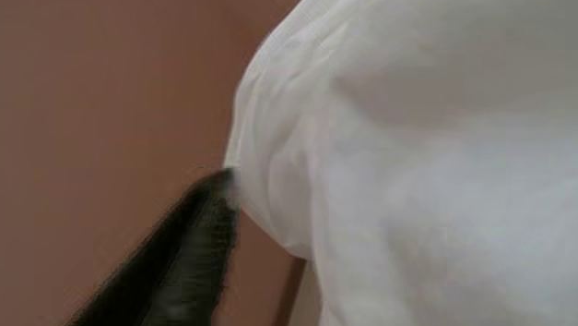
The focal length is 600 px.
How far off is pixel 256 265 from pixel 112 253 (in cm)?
46.0

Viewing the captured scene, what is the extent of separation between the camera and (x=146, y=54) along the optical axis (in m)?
1.75

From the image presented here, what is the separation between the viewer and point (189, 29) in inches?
77.90

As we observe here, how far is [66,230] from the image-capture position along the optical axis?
122.7 cm

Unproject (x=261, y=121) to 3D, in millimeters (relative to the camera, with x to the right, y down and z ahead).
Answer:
(-16, -26, 397)

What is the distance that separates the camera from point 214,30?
2099mm

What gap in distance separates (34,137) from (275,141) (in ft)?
3.42

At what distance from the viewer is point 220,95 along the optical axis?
6.298 ft

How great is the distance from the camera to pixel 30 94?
1.35 metres

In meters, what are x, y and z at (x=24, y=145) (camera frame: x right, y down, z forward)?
(-0.504, -0.030, 1.268)

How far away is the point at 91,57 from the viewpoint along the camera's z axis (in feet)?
5.13

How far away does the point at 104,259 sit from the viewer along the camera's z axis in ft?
4.11

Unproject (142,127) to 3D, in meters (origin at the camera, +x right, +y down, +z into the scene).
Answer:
(-0.350, -0.083, 1.564)

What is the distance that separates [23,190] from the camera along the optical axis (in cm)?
120.4

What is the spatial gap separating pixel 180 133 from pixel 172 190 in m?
0.21
